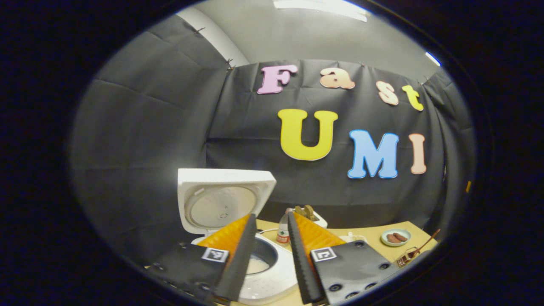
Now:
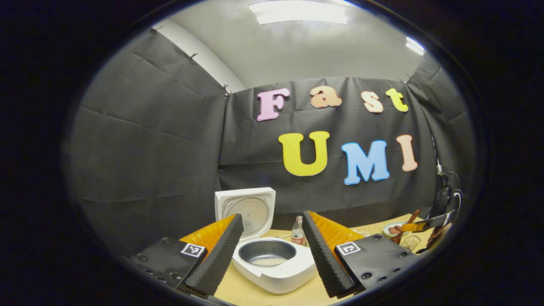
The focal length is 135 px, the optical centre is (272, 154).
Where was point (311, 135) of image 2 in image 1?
[316, 114]
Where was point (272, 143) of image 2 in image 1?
[270, 117]
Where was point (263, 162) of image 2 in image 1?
[257, 139]
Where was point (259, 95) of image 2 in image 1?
[263, 69]
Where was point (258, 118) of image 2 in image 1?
[259, 91]
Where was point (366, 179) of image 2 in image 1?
[372, 175]
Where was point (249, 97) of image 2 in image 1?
[253, 71]
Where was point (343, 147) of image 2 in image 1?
[351, 133]
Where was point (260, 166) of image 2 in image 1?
[253, 143]
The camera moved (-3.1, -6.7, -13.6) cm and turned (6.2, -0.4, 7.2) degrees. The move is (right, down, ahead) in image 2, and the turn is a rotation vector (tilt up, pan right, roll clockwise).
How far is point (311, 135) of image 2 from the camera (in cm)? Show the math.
In image 1: (316, 114)
Lens distortion: too large to triangulate
Depth: about 90.7 cm
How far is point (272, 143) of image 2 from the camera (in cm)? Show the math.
In image 1: (270, 117)
Lens distortion: too large to triangulate
Depth: about 99.6 cm
